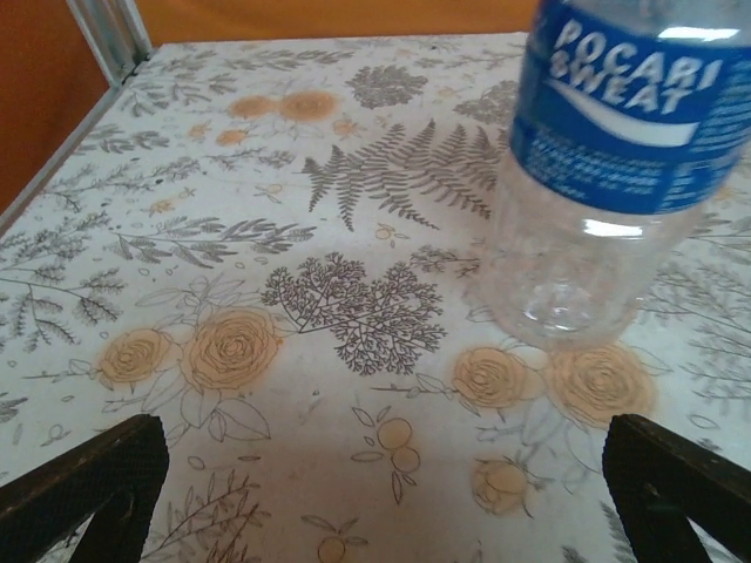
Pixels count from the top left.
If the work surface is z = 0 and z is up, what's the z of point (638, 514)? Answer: about 6.7 cm
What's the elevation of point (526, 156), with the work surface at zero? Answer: about 7.8 cm
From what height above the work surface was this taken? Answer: about 16.1 cm
